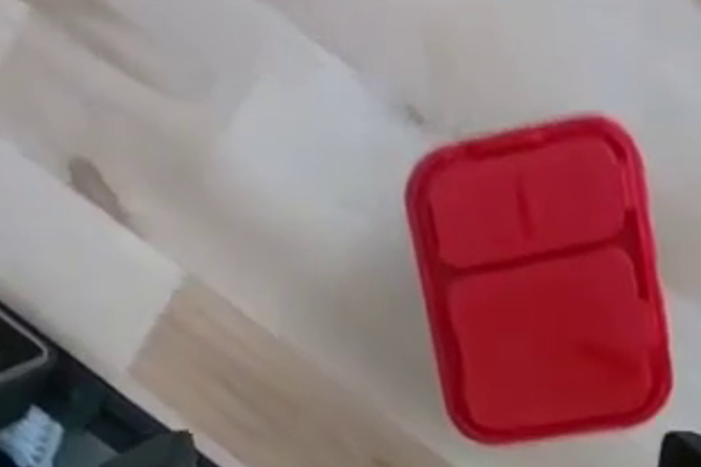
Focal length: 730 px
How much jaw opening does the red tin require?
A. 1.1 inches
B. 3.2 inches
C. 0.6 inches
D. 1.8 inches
D.

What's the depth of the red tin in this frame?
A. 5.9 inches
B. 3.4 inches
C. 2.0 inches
A.

